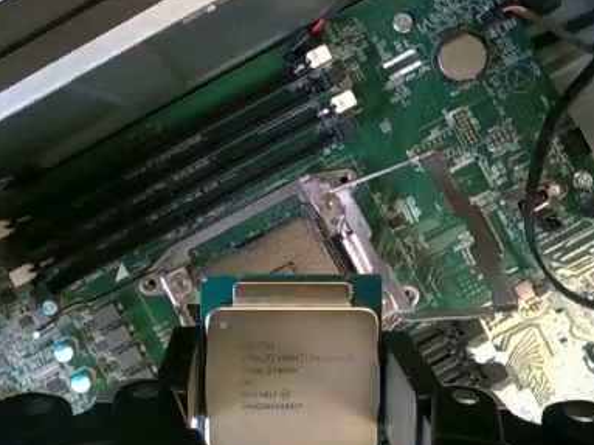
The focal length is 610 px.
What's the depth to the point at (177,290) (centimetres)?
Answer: Approx. 25.6 cm.
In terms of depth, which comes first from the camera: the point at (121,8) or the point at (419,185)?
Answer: The point at (121,8).
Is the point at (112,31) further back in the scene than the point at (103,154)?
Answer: No.
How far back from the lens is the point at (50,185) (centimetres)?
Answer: Approx. 25.5 cm.
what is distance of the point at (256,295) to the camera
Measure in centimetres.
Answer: Approx. 14.4 cm.
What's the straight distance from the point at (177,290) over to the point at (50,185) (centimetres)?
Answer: Approx. 7.2 cm.
